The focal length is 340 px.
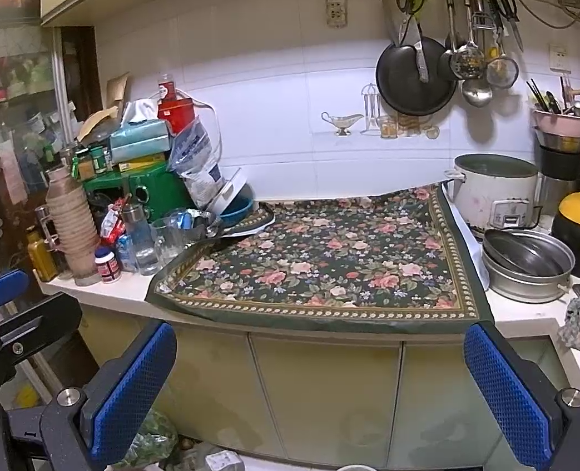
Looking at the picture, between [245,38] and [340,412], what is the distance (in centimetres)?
111.8

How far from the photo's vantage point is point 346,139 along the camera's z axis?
3.320 ft

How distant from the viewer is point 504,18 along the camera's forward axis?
0.647 m

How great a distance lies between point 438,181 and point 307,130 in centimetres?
44.5

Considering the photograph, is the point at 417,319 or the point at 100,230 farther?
the point at 100,230

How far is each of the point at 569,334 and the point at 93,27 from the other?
1743mm

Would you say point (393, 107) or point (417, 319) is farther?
point (393, 107)

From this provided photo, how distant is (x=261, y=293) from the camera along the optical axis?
726mm

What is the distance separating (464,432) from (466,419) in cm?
7.9

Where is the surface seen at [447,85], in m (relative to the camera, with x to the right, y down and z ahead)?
(0.433, -0.422, 0.812)

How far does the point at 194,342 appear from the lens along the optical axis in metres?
0.779

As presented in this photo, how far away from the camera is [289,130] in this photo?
1045mm

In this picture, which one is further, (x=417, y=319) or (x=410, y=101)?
(x=410, y=101)

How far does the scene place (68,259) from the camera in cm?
80.4

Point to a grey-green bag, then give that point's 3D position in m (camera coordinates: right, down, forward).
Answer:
(207,466), at (-0.305, 0.804, 0.968)

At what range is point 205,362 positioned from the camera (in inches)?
31.69

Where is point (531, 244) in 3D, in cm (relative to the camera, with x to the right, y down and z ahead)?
(56.2, 2.5, 65.0)

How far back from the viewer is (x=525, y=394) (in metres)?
0.069
